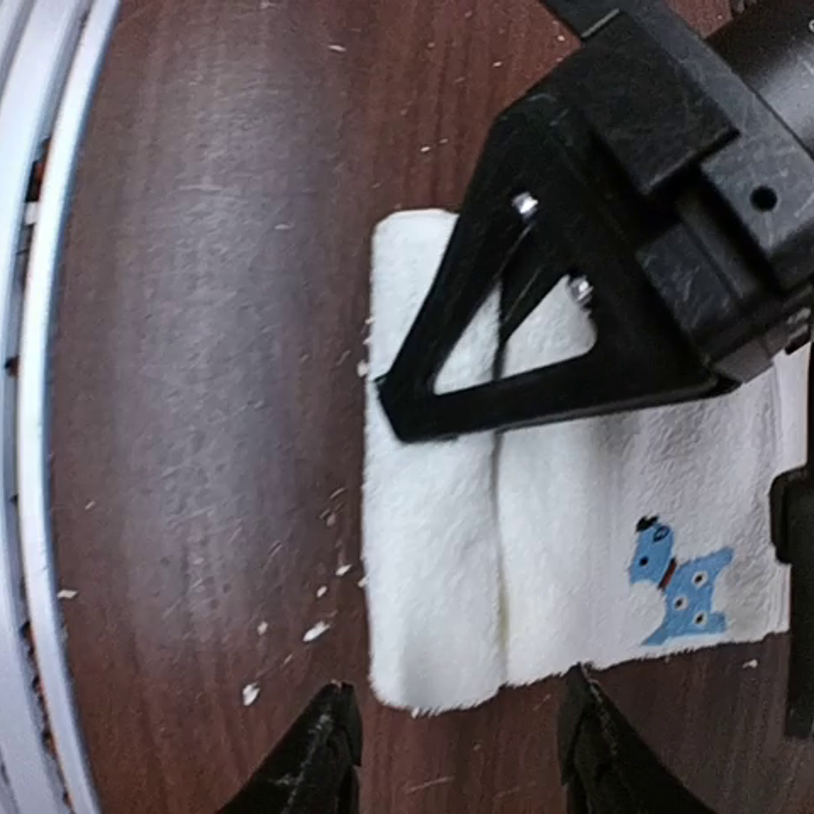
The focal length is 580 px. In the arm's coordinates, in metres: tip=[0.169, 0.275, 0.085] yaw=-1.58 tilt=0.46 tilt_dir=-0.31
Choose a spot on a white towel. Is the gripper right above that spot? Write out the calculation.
White towel: pixel (611, 543)
Where the gripper would land: (437, 632)
Gap right in the image ≈ 0.055 m
Gap up in the image ≈ 0.014 m
Image right, in the arm's axes = (cos(yaw), sin(yaw)) = (cos(-1.58), sin(-1.58)) = (-0.009, -1.000)
Image up, in the arm's axes = (-sin(yaw), cos(yaw)) = (1.000, -0.009)
Move = gap right * image right + gap up * image up = 0.055 * (-0.009, -1.000) + 0.014 * (1.000, -0.009) = (0.014, -0.055) m
Target = tip + move = (0.169, 0.275) + (0.014, -0.055) = (0.183, 0.220) m
Distance to move = sqrt(0.014^2 + (-0.055)^2) = 0.057 m
Lined up (within 0.02 m)? 0.057 >= 0.02, so no
